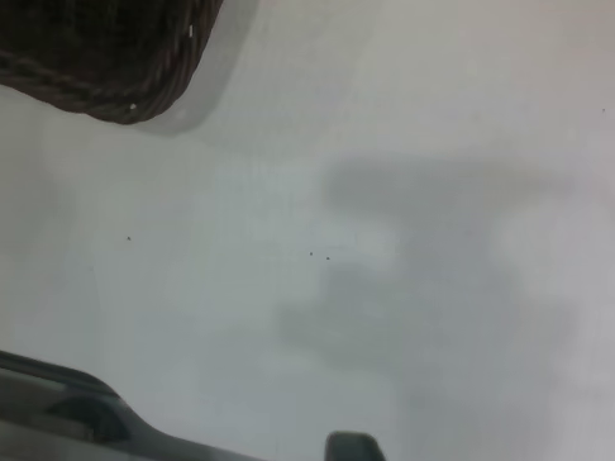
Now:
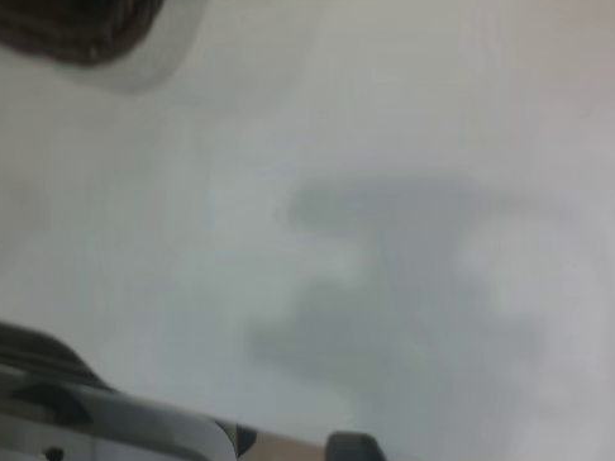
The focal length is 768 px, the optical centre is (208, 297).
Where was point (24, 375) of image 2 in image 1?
[64, 388]
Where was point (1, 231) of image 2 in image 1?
[43, 270]
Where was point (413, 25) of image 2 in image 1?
[448, 63]
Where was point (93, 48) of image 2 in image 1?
[132, 104]
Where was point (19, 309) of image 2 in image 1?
[60, 346]
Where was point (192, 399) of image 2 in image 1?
[230, 434]
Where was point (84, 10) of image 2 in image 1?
[122, 65]
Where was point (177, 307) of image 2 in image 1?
[215, 343]
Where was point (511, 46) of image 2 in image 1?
[549, 82]
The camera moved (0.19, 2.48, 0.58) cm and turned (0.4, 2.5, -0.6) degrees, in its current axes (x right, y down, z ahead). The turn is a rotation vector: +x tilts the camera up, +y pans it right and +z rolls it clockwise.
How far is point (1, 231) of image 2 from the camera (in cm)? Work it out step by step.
Match in image 1: (43, 270)
Lens distortion: small
With the camera's turn undone = (43, 270) rotated by (-0.4, -2.5, 0.6) degrees = (8, 273)
Shift in y = 273 - 231 = 42 px
Pixels from centre = 273 - 297 = -24 px
Depth = (focal length · move down - pixels from centre · move ahead) / shift = (768 · 2.48 - (-24) · 0.58) / 42 = (1904.64 - (-13.92)) / 42 = 1918.56 / 42 = 45.7 cm
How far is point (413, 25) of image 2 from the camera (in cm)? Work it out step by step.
Match in image 1: (448, 63)
Lens distortion: small
With the camera's turn undone = (448, 63) rotated by (-0.4, -2.5, 0.6) degrees = (414, 74)
Shift in y = 74 - 25 = 49 px
Pixels from centre = 74 - 297 = -223 px
Depth = (focal length · move down - pixels from centre · move ahead) / shift = (768 · 2.48 - (-223) · 0.58) / 49 = (1904.64 - (-129.34)) / 49 = 2033.98 / 49 = 41.5 cm
